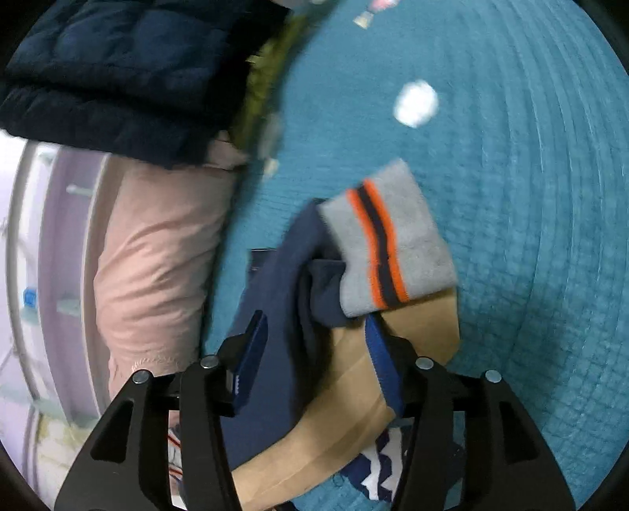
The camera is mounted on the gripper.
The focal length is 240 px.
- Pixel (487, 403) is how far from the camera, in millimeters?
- 49 millimeters
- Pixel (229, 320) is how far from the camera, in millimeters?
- 313 millimeters
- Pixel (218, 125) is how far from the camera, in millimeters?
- 266 millimeters
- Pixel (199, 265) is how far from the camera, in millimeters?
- 352 millimeters
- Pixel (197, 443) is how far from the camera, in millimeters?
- 40 millimeters
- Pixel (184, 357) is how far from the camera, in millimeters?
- 333 millimeters
